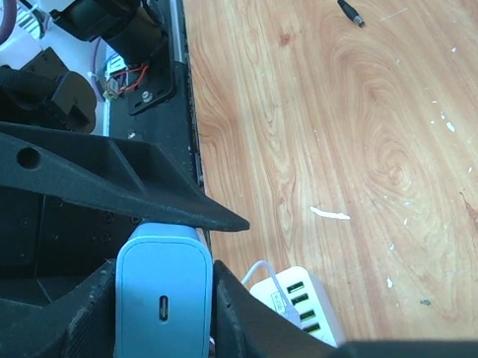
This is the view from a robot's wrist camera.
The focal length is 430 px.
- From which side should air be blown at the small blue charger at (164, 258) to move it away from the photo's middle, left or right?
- Right
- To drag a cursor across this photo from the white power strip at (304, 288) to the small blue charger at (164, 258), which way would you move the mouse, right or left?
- Left
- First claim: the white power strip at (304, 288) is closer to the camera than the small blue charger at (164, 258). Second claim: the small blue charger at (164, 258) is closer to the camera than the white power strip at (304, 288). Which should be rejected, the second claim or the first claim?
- The first claim
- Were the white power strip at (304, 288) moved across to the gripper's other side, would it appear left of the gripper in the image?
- Yes
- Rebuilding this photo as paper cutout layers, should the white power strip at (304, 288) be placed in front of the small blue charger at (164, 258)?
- No
